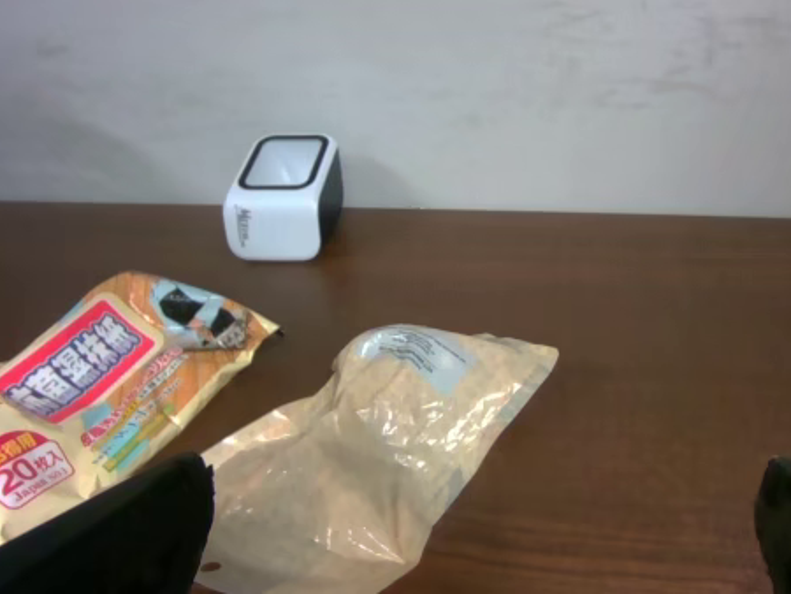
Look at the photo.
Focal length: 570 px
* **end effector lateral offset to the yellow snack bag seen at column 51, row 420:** left by 23.0 cm
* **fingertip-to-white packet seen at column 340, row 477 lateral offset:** left by 7.2 cm
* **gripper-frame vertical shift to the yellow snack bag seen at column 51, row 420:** down by 12.4 cm
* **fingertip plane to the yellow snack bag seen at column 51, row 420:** 16.8 cm
